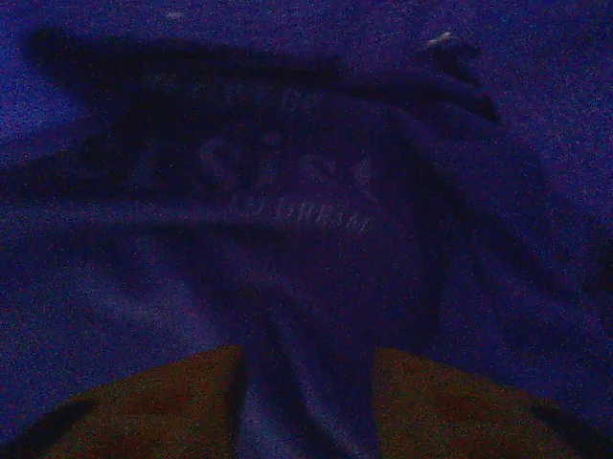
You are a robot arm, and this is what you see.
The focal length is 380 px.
The spot at <57, 399> sits 12.3 cm from the camera.
The spot at <244, 154> lies at roughly 13.1 cm from the camera.
Of the spot at <261, 260> and the spot at <424, 155>, the camera is farther from the spot at <424, 155>.
The image puts the spot at <211, 210> at a depth of 11.8 cm.
The 3D distance between the spot at <57, 399> and the spot at <424, 155> comes to 15.1 cm.
